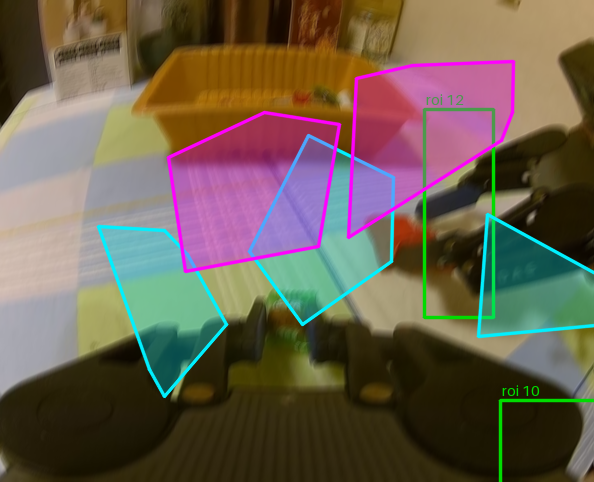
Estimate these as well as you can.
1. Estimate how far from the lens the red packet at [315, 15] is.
Approximately 443 mm.
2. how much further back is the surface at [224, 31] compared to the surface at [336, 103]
It's 68 mm deeper.
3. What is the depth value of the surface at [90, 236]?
Its depth is about 200 mm.
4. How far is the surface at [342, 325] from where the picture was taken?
104 mm.
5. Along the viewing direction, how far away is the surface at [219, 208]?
Roughly 240 mm.
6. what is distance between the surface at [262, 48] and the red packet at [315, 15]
187 mm or so.
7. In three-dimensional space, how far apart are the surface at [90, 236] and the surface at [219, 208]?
Roughly 110 mm.
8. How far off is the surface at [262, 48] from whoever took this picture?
358 mm, roughly.
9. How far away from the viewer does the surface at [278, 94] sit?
Its depth is about 395 mm.
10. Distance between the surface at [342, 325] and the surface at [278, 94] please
About 377 mm, straight-line.
